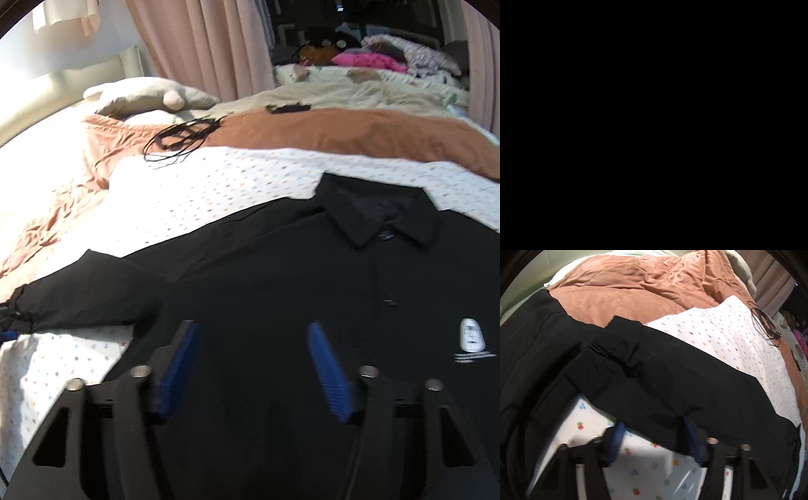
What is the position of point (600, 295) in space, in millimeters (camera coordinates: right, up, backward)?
(-115, 177, -207)

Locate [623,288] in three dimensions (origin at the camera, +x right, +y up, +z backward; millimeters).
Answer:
(-74, 219, -241)

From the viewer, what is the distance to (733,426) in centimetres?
12.0

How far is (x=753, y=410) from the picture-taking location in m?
0.140

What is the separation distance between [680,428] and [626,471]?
70 mm

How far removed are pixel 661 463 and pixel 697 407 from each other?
71mm

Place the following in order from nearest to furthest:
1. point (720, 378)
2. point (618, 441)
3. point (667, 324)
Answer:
point (618, 441), point (720, 378), point (667, 324)

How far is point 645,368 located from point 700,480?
146mm

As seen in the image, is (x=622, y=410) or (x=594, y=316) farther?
(x=594, y=316)

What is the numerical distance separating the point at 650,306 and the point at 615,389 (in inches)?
7.48

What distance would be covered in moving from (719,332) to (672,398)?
0.229 meters

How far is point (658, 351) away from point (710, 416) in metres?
0.096

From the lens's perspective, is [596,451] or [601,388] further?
[601,388]

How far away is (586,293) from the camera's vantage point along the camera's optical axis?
20.2 centimetres

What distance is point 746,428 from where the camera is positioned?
0.404 ft

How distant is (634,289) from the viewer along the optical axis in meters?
0.248

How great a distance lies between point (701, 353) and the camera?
0.163 m

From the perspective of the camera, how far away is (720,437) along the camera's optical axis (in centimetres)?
11.3

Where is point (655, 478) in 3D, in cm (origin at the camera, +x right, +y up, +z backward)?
(0.1, -10.4, -8.9)

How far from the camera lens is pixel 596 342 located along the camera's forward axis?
0.122 m

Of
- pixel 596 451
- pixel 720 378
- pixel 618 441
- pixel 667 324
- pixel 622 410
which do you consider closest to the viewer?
pixel 596 451

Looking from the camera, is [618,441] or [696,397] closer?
[618,441]

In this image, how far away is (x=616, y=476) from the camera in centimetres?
8.2
